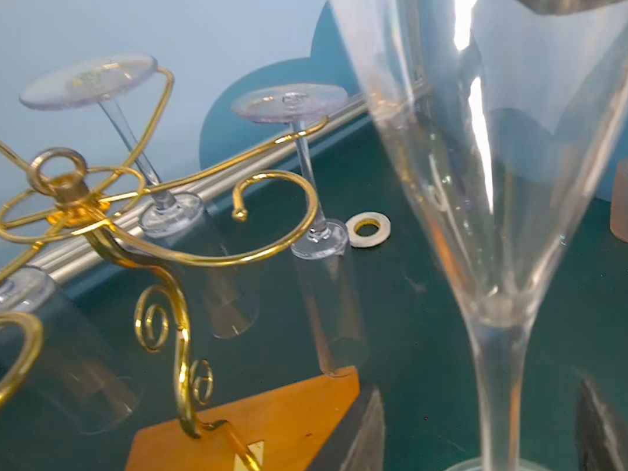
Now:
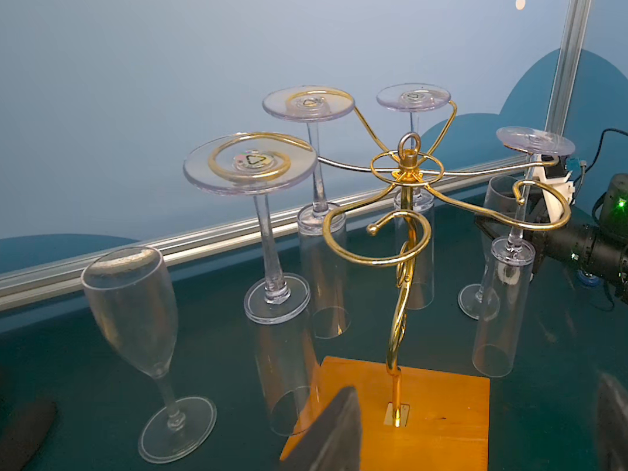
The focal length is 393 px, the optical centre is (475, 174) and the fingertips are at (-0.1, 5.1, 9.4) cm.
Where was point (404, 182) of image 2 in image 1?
[72, 229]
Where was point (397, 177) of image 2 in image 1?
[59, 223]
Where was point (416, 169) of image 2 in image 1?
[92, 201]
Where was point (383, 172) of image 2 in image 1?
[25, 224]
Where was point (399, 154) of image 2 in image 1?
[47, 188]
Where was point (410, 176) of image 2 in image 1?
[82, 216]
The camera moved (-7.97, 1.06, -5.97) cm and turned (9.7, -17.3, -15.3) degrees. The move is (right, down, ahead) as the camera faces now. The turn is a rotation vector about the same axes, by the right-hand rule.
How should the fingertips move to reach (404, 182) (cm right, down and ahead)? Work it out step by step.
In image 1: (72, 229)
Lens distortion: small
Corrected for the turn = (72, 229) rotated by (-9.7, 17.3, 15.3) degrees = (250, 205)
Shift in x = 250 - 404 = -154 px
Pixels from centre = 250 - 475 = -225 px
Depth = (focal length * move right - pixels from centre * move ahead) / shift = (393 * (-7.97) - (-225) * (-5.97)) / (-154) = (-3132.21 - 1343.25) / (-154) = -4475.46 / (-154) = 29.1 cm
Right of the camera = (x - centre x) * depth / focal length = (404 - 475) * 29.1 / 393 = -5.3 cm
Down from the camera = (y - centre y) * depth / focal length = (182 - 174) * 29.1 / 393 = 0.6 cm
From the fingertips = (right, down, depth) - fingertips = (-5.3, 0.6, 29.1) - (-0.1, 5.1, 9.4) = (-5.2, -4.5, 19.7) cm
Between the fingers? no
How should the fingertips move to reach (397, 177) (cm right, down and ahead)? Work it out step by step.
In image 1: (59, 223)
Lens distortion: small
Corrected for the turn = (59, 223) rotated by (-9.7, 17.3, 15.3) degrees = (244, 197)
Shift in x = 244 - 397 = -153 px
Pixels from centre = 244 - 475 = -231 px
Depth = (focal length * move right - pixels from centre * move ahead) / shift = (393 * (-7.97) - (-231) * (-5.97)) / (-153) = (-3132.21 - 1379.07) / (-153) = -4511.28 / (-153) = 29.5 cm
Right of the camera = (x - centre x) * depth / focal length = (397 - 475) * 29.5 / 393 = -5.9 cm
Down from the camera = (y - centre y) * depth / focal length = (177 - 174) * 29.5 / 393 = 0.2 cm
From the fingertips = (right, down, depth) - fingertips = (-5.9, 0.2, 29.5) - (-0.1, 5.1, 9.4) = (-5.8, -4.9, 20.1) cm
Between the fingers? no
